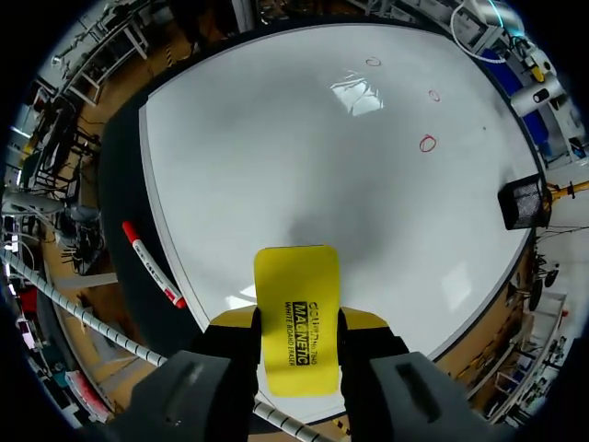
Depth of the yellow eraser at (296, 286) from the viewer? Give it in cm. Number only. 10.5
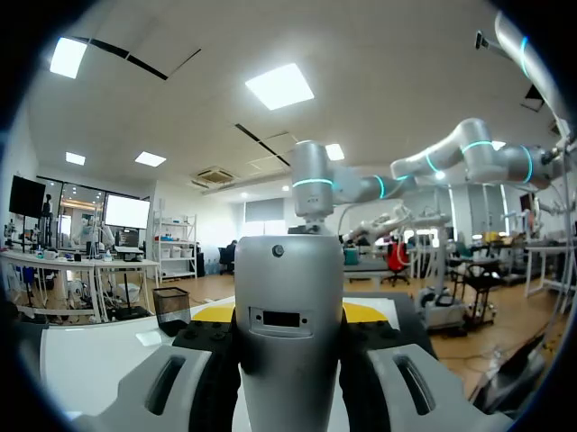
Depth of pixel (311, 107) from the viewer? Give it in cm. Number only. 211.6
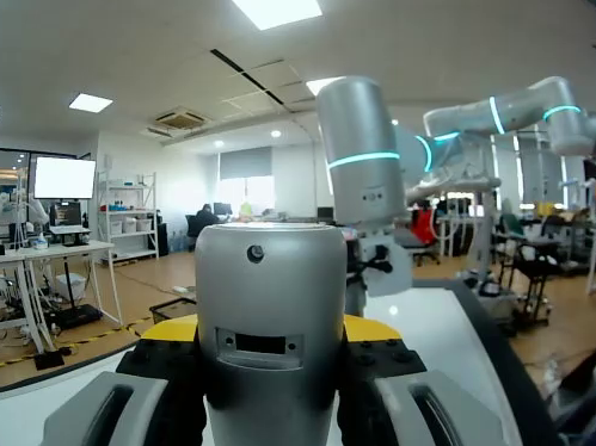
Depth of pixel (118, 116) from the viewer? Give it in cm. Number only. 313.8
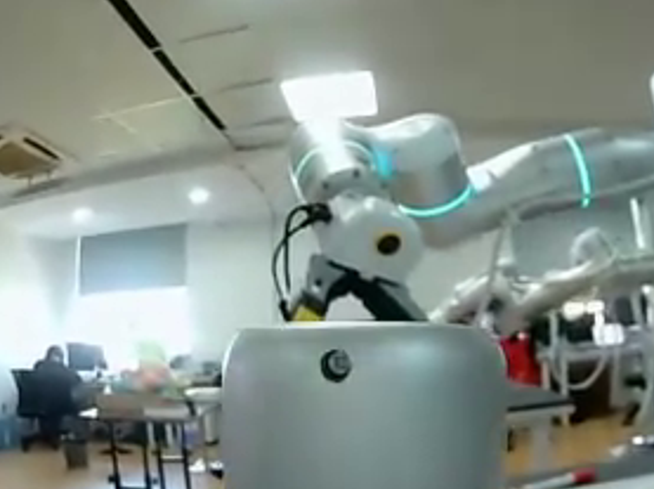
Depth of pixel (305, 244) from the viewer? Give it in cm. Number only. 516.0
